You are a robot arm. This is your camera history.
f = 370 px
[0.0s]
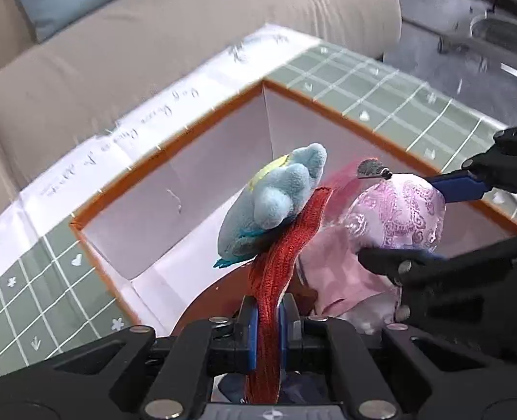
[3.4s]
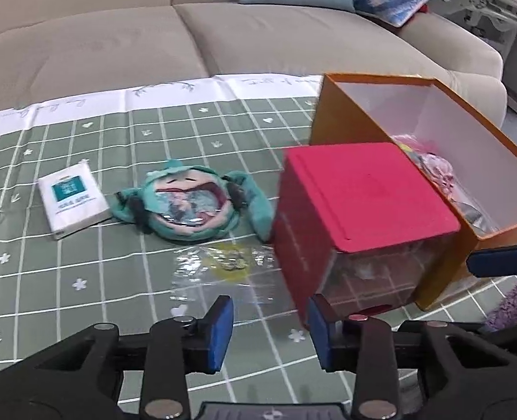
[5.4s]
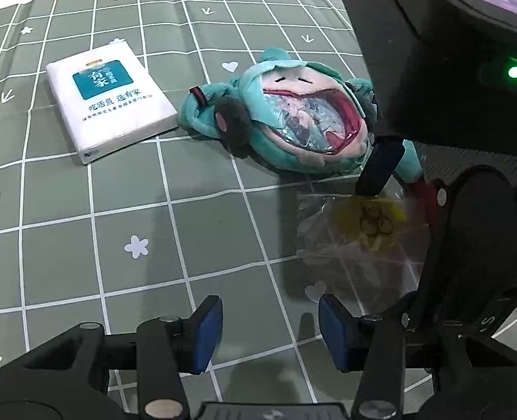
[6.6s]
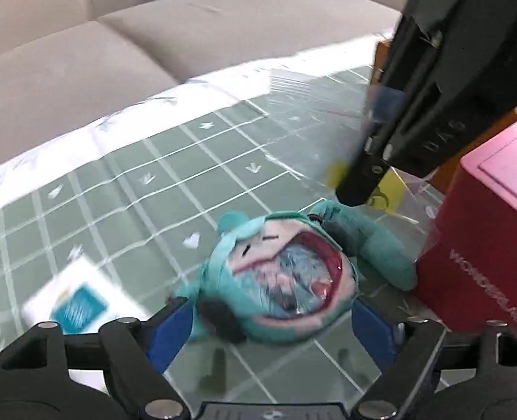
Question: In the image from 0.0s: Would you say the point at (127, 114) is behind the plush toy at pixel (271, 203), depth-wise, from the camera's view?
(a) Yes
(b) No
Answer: (a) Yes

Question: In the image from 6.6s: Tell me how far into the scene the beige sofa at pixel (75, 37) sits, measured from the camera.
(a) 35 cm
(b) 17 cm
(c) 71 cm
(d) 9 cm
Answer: (c) 71 cm

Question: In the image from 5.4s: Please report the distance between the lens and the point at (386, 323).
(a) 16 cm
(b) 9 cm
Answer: (b) 9 cm

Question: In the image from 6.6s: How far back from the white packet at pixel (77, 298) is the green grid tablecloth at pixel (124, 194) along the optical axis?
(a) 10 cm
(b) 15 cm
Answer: (a) 10 cm

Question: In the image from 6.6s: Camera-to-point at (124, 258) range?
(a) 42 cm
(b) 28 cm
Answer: (b) 28 cm

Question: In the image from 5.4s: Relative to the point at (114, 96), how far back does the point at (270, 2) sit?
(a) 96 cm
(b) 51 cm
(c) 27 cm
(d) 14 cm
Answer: (d) 14 cm

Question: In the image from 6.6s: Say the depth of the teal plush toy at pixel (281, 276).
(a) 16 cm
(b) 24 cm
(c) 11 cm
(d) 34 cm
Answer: (b) 24 cm

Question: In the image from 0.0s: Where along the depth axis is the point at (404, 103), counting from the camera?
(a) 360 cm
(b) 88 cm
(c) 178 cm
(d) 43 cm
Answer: (d) 43 cm

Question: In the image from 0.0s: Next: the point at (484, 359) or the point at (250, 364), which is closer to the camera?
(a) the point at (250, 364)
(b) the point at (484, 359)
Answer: (b) the point at (484, 359)

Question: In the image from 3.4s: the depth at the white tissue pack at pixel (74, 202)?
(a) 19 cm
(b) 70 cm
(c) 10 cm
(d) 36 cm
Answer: (d) 36 cm

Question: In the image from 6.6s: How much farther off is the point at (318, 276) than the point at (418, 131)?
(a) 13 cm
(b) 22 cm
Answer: (a) 13 cm

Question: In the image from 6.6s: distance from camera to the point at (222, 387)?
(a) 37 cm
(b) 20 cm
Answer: (b) 20 cm

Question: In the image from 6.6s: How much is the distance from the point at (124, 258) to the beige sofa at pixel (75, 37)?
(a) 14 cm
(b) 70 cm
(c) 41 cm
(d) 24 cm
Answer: (b) 70 cm

